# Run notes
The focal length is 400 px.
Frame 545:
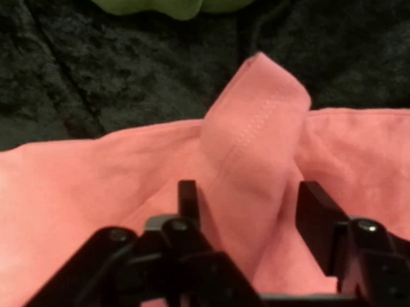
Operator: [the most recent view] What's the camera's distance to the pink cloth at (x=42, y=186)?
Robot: Maybe 181 millimetres.
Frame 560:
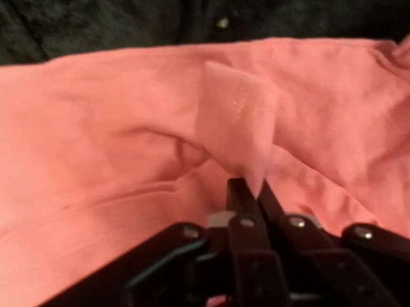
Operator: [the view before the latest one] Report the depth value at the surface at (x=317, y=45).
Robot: It's about 191 millimetres away.
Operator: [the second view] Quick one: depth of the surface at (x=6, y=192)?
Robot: That's 183 millimetres.
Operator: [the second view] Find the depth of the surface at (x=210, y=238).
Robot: I'd say 124 millimetres.
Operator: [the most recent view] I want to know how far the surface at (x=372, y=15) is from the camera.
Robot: 203 millimetres, roughly.
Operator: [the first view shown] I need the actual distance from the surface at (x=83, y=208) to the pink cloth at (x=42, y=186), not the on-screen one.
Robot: Around 21 millimetres, point to point.
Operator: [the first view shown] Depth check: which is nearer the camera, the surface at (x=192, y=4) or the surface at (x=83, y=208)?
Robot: I'd say the surface at (x=192, y=4).
